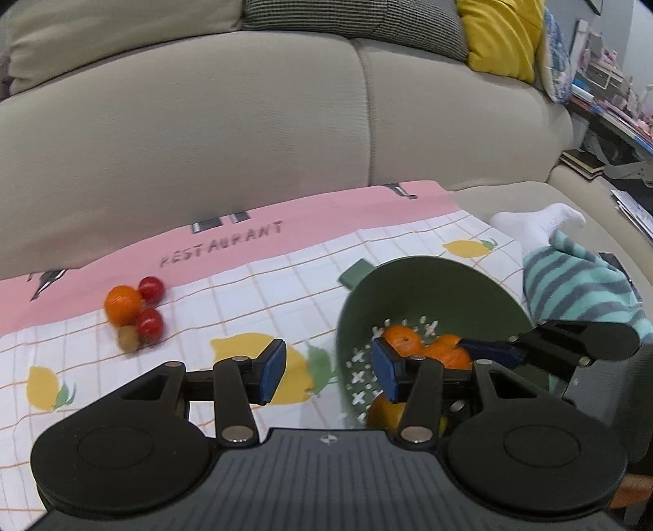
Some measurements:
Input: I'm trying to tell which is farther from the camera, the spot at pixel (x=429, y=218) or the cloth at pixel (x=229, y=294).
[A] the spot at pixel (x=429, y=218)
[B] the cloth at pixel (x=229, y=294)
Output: A
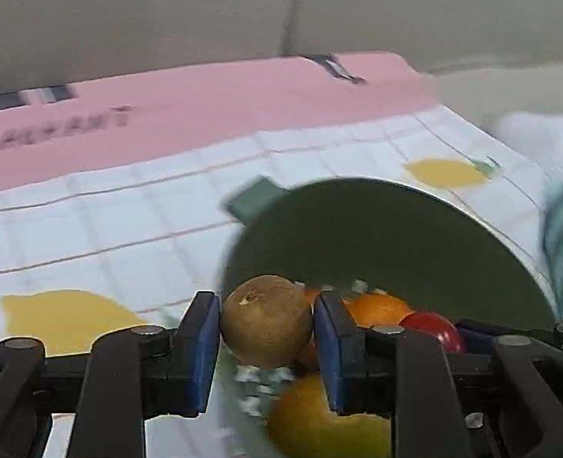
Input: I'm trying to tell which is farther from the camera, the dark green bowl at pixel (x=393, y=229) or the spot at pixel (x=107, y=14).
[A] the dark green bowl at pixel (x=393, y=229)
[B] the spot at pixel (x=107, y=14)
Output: B
